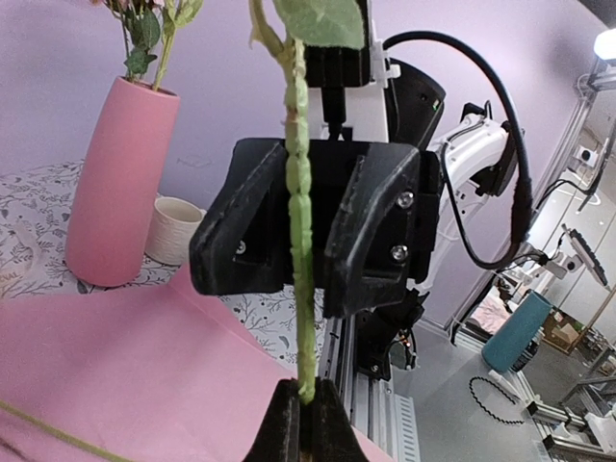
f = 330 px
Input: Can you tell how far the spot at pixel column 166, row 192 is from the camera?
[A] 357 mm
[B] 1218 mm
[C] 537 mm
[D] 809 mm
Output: D
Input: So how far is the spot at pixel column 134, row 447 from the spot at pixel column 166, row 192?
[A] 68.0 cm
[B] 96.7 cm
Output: A
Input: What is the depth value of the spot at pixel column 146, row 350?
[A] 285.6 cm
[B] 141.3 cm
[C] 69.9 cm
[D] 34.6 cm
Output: D
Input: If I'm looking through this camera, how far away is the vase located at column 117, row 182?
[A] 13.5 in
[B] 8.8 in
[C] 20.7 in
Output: A
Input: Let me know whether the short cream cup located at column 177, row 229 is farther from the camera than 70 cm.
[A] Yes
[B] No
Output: B
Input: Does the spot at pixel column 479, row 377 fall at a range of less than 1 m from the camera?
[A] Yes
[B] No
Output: A
